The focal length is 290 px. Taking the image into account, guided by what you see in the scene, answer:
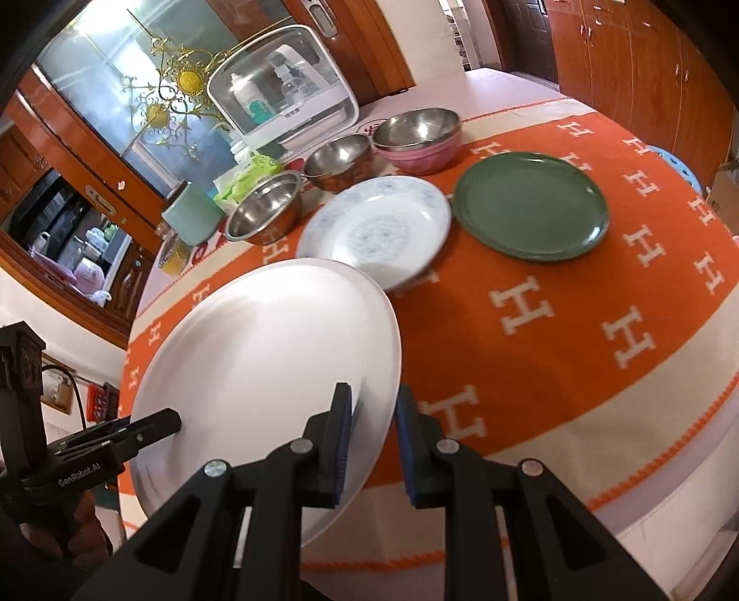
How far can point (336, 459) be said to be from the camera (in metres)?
0.07

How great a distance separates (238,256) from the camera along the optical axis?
1.426 ft

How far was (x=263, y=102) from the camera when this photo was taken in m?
0.44

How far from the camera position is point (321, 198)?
0.41 metres

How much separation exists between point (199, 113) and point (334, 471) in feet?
2.74

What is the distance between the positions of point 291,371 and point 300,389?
0.57 inches

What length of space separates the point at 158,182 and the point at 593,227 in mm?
981

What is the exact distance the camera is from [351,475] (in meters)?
0.10

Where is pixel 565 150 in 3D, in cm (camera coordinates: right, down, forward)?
(27.3, -23.5, 27.2)

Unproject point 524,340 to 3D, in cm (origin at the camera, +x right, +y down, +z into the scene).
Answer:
(12.6, 1.8, 20.6)

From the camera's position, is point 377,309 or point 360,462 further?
point 377,309

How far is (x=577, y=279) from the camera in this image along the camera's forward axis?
206 mm

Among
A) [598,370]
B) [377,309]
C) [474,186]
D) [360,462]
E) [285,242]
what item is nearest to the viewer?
[360,462]

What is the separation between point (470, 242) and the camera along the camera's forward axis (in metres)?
0.27

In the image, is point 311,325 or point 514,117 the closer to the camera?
point 311,325

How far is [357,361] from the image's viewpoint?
14.0 centimetres

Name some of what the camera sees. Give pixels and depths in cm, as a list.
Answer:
- blue-patterned plate (377,229): 31.9 cm
- pink bowl (423,150): 28.5 cm
- green plate (529,211): 24.9 cm

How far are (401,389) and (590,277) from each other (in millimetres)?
220
